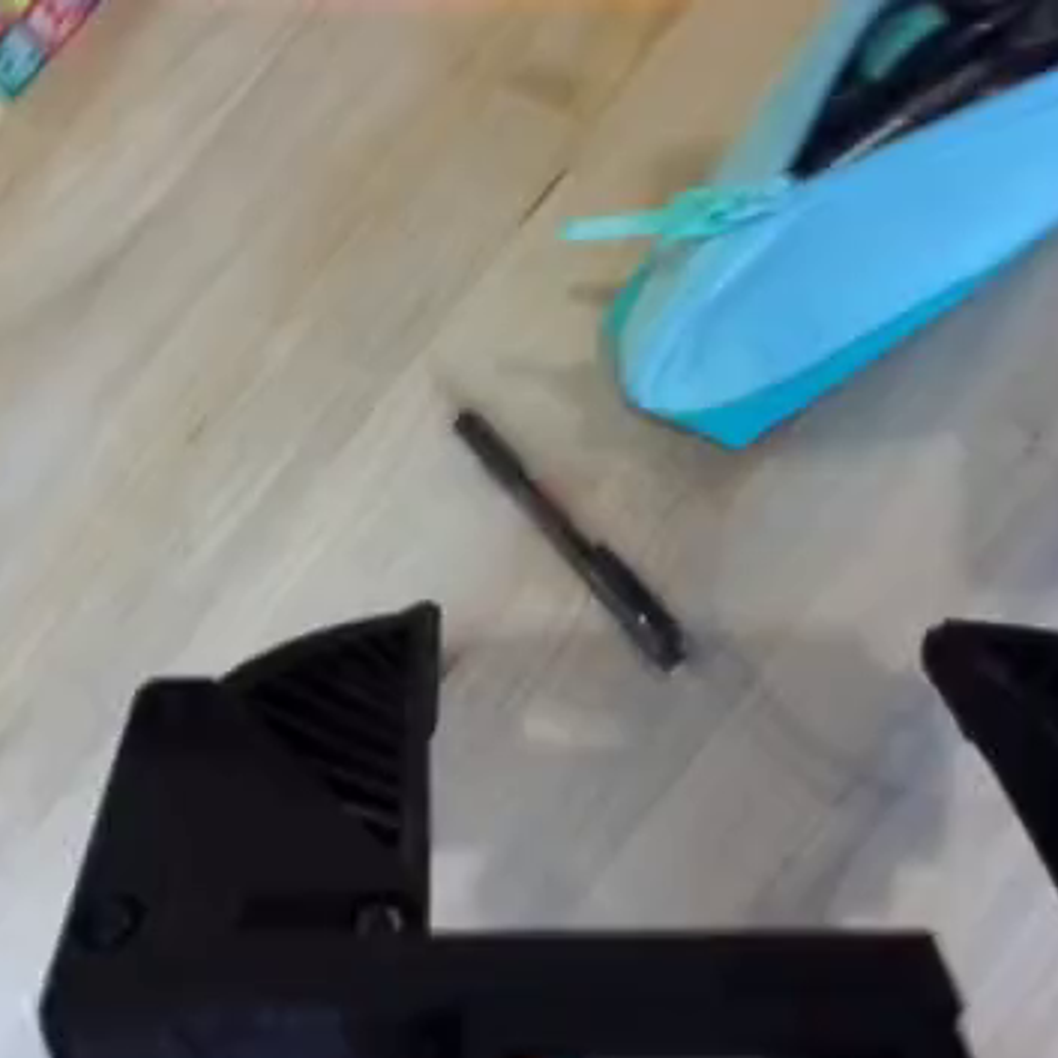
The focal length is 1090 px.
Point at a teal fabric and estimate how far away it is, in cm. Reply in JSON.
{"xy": [801, 271], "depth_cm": 35.7}
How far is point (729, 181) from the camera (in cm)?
35.1
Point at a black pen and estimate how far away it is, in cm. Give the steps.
Position in the image: (615, 585)
Edges: (469, 412), (680, 661)
Apparent size = sqrt((680 - 469)^2 + (661 - 412)^2) = 326 px
Real size: about 12.6 cm
Depth = focal length * real size / apparent size = 1090 * 12.6 / 326 = 42.1 cm
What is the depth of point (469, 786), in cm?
41.1
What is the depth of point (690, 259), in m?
0.352
